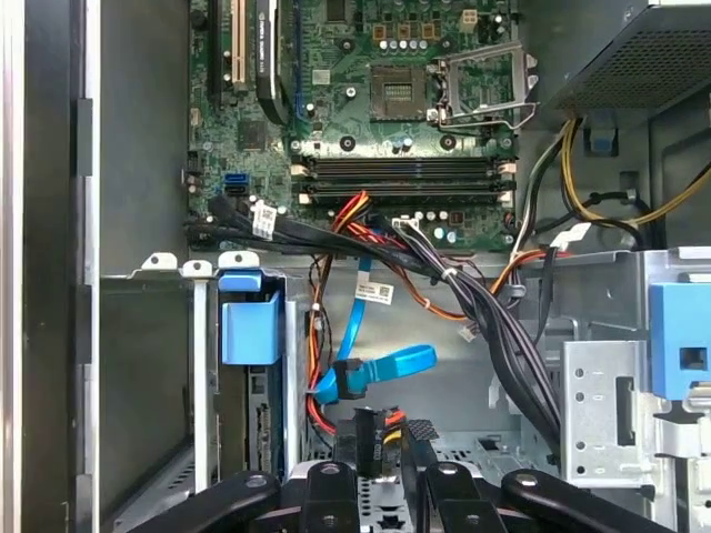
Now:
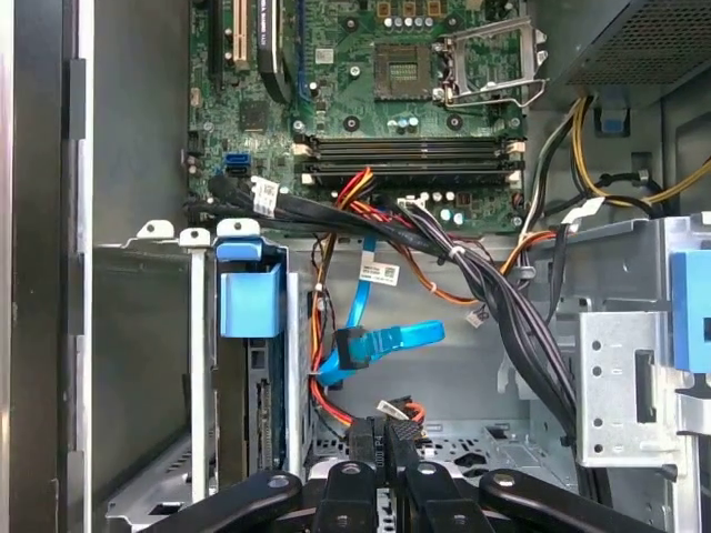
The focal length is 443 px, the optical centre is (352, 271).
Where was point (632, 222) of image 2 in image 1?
[615, 253]
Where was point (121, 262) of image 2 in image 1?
[125, 284]
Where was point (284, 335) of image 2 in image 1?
[283, 360]
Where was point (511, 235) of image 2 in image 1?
[503, 253]
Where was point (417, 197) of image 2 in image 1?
[411, 216]
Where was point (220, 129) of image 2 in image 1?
[219, 148]
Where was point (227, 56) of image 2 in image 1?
[225, 77]
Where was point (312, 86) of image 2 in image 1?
[309, 106]
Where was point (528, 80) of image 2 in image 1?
[519, 103]
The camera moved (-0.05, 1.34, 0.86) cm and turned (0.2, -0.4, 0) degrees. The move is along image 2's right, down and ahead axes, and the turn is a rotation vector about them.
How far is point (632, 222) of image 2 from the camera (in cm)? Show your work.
Same point in image 1: (615, 253)
Lens distortion: small
With the camera's turn undone = (615, 253) rotated by (-0.2, 0.4, 0) degrees = (619, 254)
Shift in y = 254 - 222 = 32 px
Pixels from centre = 254 - 271 = -17 px
Depth = (focal length · move down - pixels from centre · move ahead) / shift = (443 · 1.34 - (-17) · 0.86) / 32 = (593.62 - (-14.62)) / 32 = 608.24 / 32 = 19.0 cm
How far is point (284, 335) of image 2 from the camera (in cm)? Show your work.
Same point in image 1: (283, 360)
Lens distortion: small
With the camera's turn undone = (283, 360) rotated by (-0.2, 0.4, 0) degrees = (286, 362)
Shift in y = 362 - 335 = 27 px
Pixels from centre = 362 - 271 = 91 px
Depth = (focal length · move down - pixels from centre · move ahead) / shift = (443 · 1.34 - 91 · 0.86) / 27 = (593.62 - 78.26) / 27 = 515.36 / 27 = 19.1 cm
